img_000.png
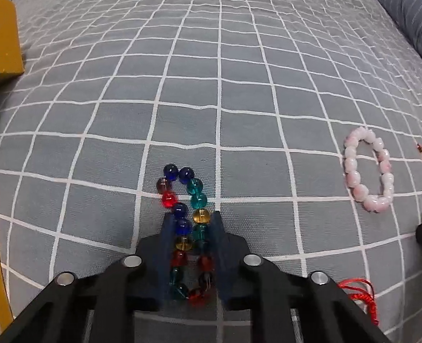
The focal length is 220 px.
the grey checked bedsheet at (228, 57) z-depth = 8 in
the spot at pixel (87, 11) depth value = 11 in
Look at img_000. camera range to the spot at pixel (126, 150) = 6 in
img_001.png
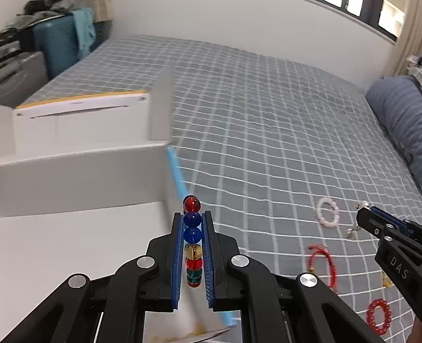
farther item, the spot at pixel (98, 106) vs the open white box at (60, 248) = the spot at pixel (98, 106)
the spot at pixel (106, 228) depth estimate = 12 in
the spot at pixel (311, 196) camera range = 17 in
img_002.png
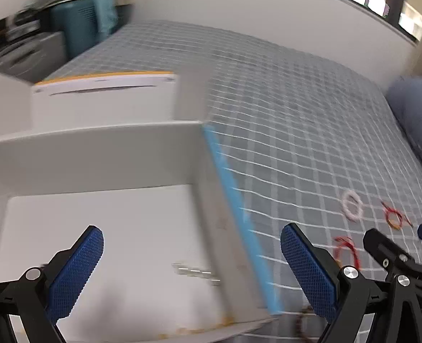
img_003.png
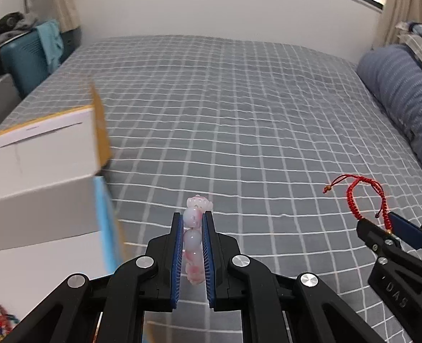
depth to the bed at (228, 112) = 23 in
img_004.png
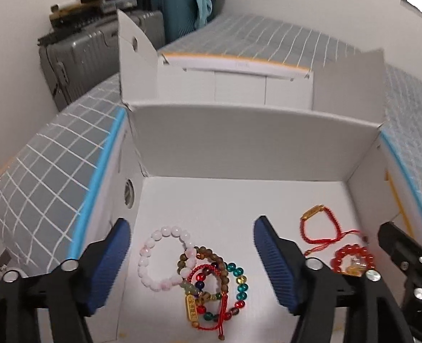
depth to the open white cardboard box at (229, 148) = 10 in
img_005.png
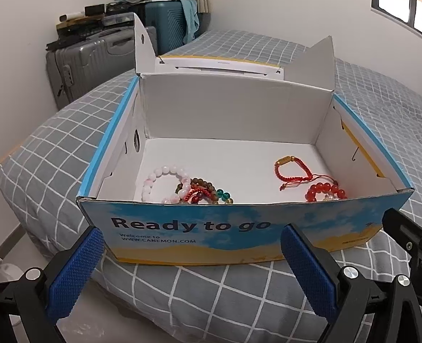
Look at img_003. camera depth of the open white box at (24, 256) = 10 in
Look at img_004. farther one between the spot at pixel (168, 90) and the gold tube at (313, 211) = the spot at pixel (168, 90)
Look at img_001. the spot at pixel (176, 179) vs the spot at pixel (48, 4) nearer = the spot at pixel (176, 179)
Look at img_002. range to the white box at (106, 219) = 11 in
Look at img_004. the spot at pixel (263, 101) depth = 17 in
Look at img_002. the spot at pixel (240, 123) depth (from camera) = 20 in
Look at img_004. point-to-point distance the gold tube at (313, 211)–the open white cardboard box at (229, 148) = 6 in
